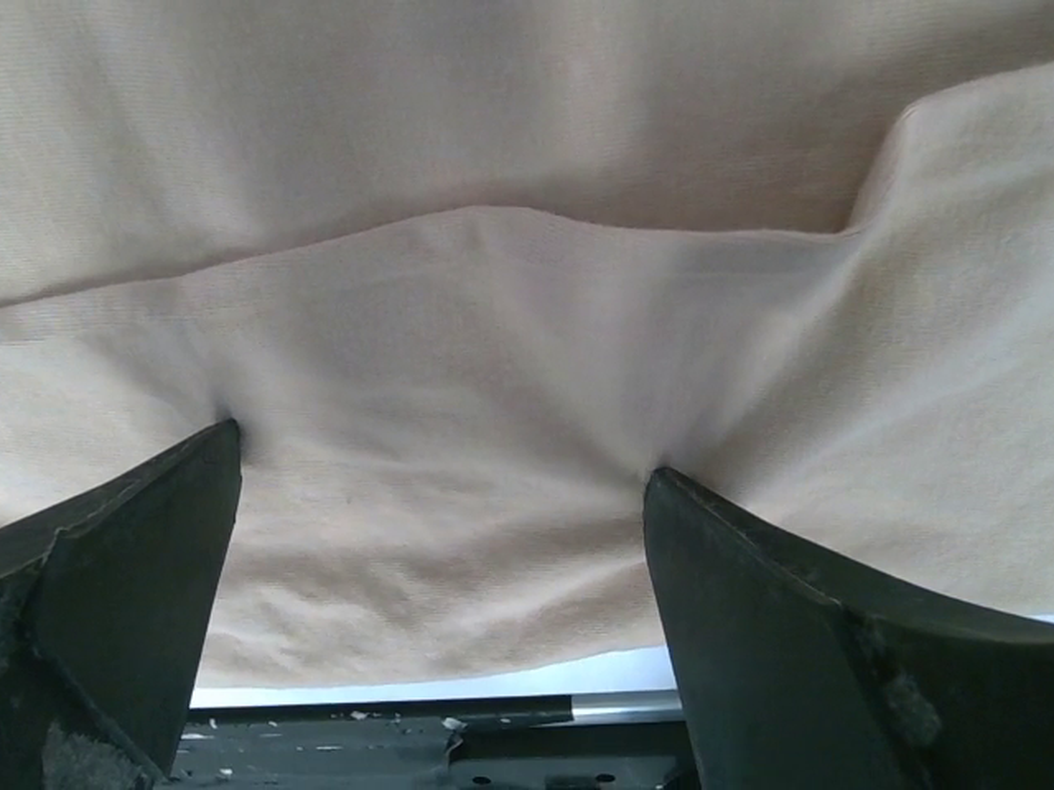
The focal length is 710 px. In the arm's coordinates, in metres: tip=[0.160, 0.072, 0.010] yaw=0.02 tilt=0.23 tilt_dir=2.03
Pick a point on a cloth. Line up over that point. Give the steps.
Cloth: pixel (519, 246)
Where the gripper would land: (439, 478)
Gap right in the picture ≈ 0.014 m
Gap up in the picture ≈ 0.054 m
Picture right, in the arm's axes = (cos(yaw), sin(yaw)) = (cos(0.02), sin(0.02)) = (1.000, 0.020)
Picture up, in the arm's axes = (-sin(yaw), cos(yaw)) = (-0.020, 1.000)
Move = gap right · picture right + gap up · picture up = 0.014 · (1.000, 0.020) + 0.054 · (-0.020, 1.000) = (0.013, 0.054) m
Target = tip + move = (0.160, 0.072) + (0.013, 0.054) = (0.173, 0.126) m
Distance to move = √(0.013² + 0.054²) = 0.056 m
Lined up before moving (within 0.02 m)? 0.056 ≥ 0.02, so no
